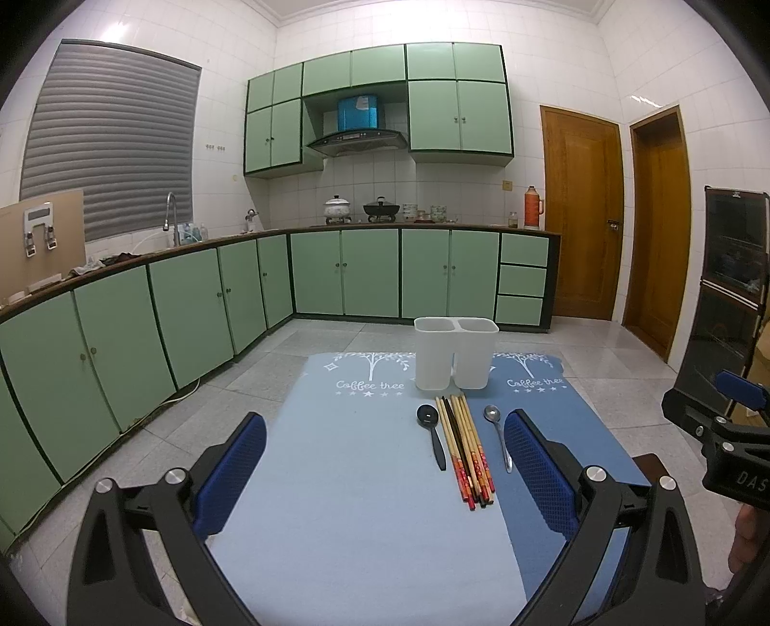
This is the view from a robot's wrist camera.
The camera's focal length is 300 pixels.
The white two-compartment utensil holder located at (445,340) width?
About 5.6 in
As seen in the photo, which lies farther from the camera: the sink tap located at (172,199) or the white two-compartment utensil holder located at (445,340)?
The sink tap
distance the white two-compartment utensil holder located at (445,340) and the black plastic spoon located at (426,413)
About 5.1 in
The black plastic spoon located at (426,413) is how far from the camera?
About 18.2 in
